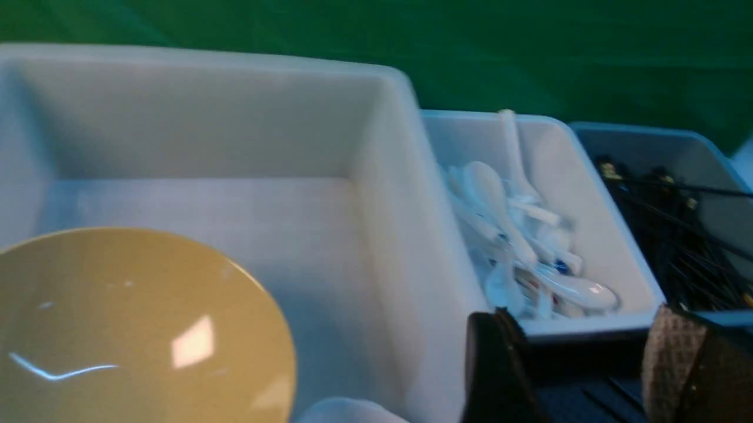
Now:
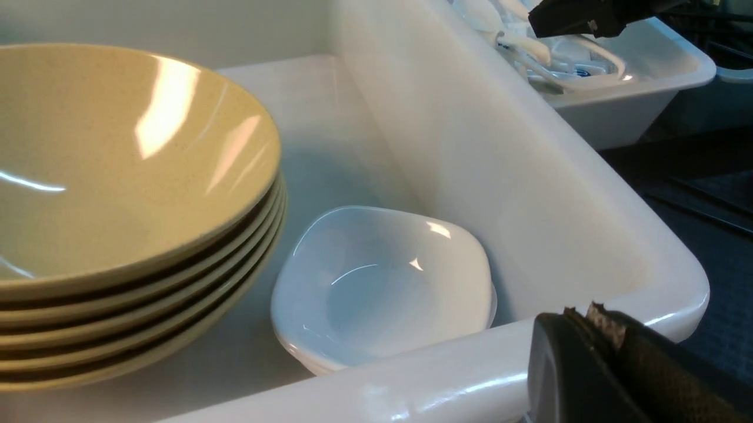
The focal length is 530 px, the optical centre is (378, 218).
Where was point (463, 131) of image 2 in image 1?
[450, 364]
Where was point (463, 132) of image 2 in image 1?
[451, 366]
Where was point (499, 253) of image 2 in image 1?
out of view
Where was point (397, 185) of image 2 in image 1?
[384, 349]
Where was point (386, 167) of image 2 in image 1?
[377, 326]
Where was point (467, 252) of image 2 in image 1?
out of view
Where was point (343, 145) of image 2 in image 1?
[343, 292]
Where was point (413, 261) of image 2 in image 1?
out of view
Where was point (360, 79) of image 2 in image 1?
[370, 223]
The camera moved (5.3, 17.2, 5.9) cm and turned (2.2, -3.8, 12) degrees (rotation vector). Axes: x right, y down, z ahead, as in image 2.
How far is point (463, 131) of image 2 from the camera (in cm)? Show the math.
Same point in image 1: (450, 364)
Lens distortion: small
With the camera's turn undone = (450, 364) rotated by (-2.2, 3.8, -12) degrees = (519, 366)
Disparity in y = 366 - 131 = 235 px
Pixels from centre = 366 - 218 = 148 px
Depth = (focal length * move down - pixels from centre * move ahead) / disparity = (530 * 17.2 - 148 * 5.9) / 235 = (9116 - 873.2) / 235 = 8242.8 / 235 = 35.1 cm
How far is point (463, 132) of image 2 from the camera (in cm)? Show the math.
Same point in image 1: (451, 366)
Lens distortion: small
With the camera's turn undone = (451, 366) rotated by (-2.2, 3.8, -12) degrees = (520, 368)
Disparity in y = 368 - 132 = 236 px
Pixels from centre = 368 - 218 = 150 px
Depth = (focal length * move down - pixels from centre * move ahead) / disparity = (530 * 17.2 - 150 * 5.9) / 236 = (9116 - 885) / 236 = 8231 / 236 = 34.9 cm
